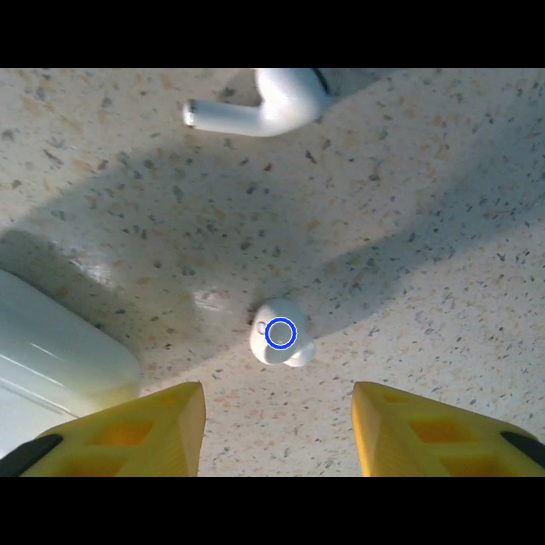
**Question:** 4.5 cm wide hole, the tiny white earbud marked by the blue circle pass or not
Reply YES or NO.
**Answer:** YES

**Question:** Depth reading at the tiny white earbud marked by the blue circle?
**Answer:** ~10.1 cm

